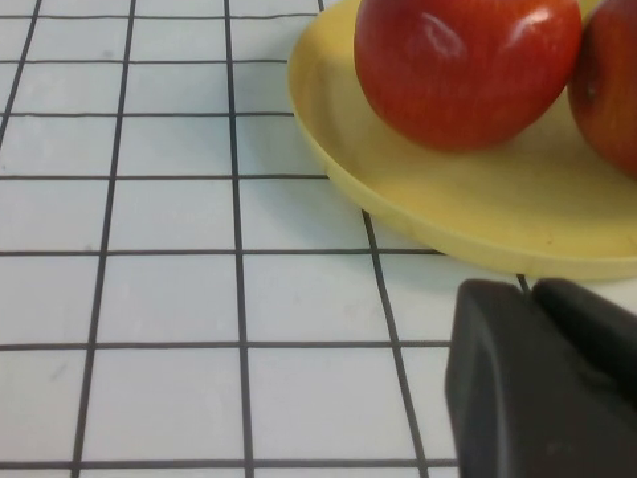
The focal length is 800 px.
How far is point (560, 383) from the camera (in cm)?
8.3
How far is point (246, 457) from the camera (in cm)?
22.5
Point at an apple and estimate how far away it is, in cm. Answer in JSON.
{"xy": [468, 24], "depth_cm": 26.6}
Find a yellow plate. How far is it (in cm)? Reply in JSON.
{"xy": [535, 207], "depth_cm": 29.4}
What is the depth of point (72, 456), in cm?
22.5
